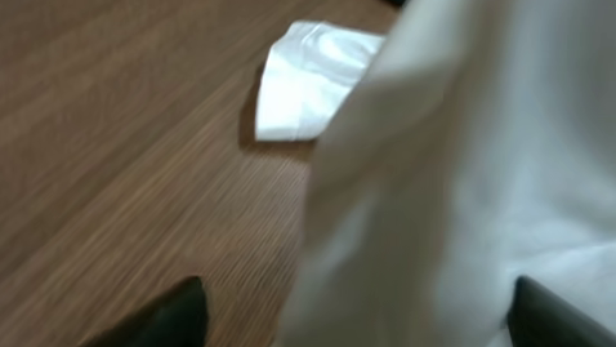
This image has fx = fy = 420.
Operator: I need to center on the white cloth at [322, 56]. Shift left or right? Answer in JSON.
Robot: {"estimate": "left"}
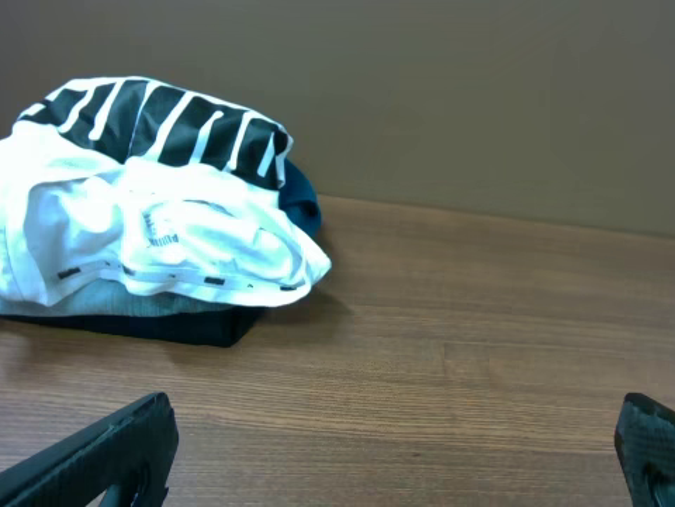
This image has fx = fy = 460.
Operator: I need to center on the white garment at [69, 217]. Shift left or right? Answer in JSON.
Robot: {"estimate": "left"}
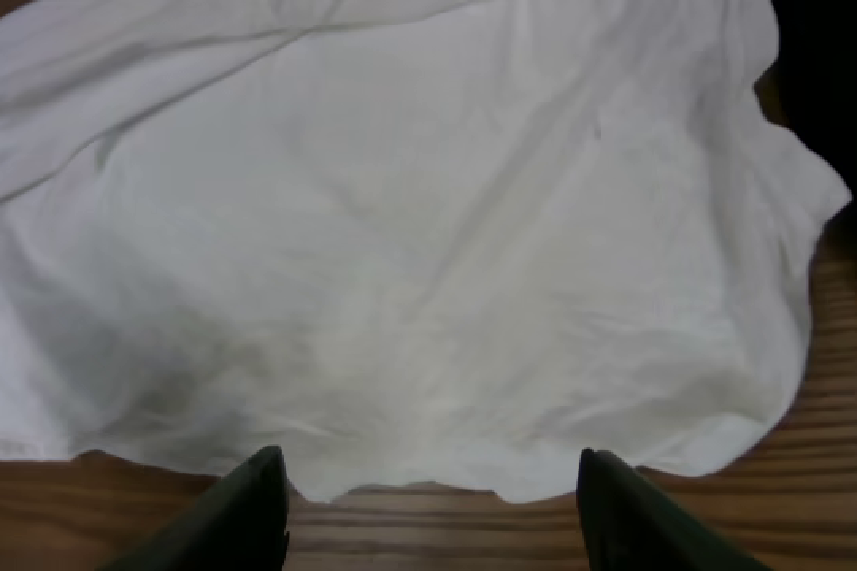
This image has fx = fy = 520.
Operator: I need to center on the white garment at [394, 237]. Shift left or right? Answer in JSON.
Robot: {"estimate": "left"}
